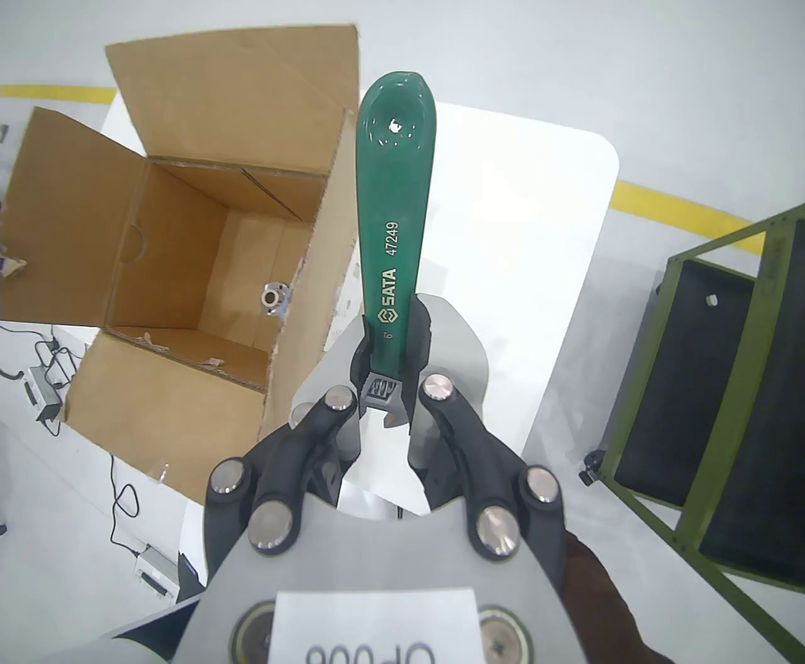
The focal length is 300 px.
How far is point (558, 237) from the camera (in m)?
0.410
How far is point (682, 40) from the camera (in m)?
0.940
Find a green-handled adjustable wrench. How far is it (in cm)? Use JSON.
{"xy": [393, 238], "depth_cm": 9.3}
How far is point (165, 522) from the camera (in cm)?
116.0
